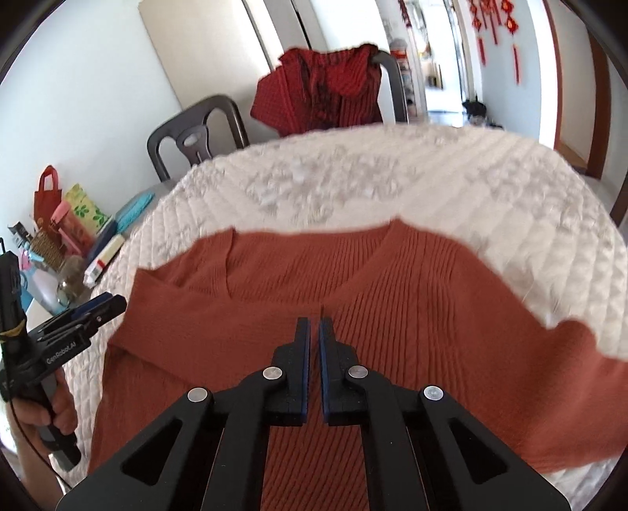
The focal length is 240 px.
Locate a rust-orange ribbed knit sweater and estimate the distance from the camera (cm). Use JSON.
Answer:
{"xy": [393, 299], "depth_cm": 14.4}

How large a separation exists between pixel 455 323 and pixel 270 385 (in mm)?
108

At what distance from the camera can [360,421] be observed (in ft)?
0.21

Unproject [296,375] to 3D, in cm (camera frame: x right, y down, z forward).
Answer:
(-0.5, 3.8, 7.8)

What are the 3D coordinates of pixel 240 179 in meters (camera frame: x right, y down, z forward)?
(-0.118, -0.141, 0.369)

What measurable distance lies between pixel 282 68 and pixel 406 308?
0.71 m

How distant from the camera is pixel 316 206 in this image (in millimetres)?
252

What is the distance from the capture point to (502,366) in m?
0.09

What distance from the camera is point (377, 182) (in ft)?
0.82

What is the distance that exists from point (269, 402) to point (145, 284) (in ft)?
0.74

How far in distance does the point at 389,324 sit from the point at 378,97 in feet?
2.24

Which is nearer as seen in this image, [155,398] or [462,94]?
[155,398]

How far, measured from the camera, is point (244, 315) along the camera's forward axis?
0.554 feet

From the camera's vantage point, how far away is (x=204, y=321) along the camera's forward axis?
173 millimetres

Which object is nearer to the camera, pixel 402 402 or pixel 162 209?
pixel 402 402

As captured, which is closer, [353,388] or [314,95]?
[353,388]

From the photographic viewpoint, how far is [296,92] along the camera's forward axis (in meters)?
0.54

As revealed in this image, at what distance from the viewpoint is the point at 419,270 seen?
151 millimetres
